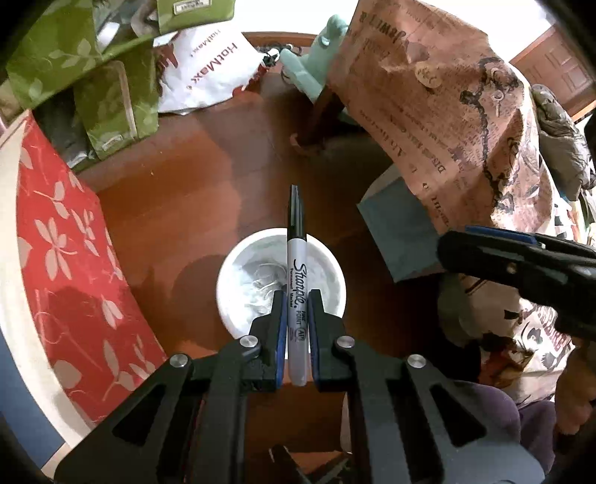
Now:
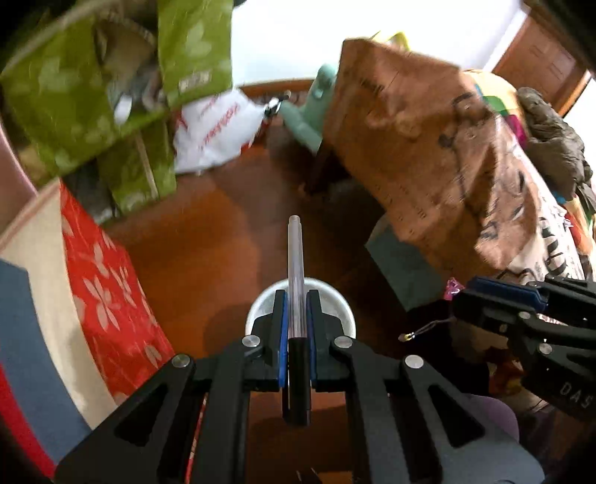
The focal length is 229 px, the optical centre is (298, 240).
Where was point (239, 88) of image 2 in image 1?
[239, 32]
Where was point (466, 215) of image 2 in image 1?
[483, 181]
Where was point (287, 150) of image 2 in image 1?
[281, 100]
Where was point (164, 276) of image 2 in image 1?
[134, 223]
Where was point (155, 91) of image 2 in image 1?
[146, 14]
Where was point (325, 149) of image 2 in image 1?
[328, 92]
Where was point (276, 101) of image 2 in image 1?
[276, 51]
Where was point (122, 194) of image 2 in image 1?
[98, 133]
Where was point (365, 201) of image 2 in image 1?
[362, 160]
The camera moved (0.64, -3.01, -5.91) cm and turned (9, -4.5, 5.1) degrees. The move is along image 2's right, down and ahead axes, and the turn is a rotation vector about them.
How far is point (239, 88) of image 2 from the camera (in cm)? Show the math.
In image 1: (239, 32)
Lens distortion: too large to triangulate
Depth by eye ≈ 78.7 cm
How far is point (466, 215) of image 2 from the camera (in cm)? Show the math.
In image 1: (483, 181)
Lens distortion: too large to triangulate
Depth by eye ≈ 26.6 cm
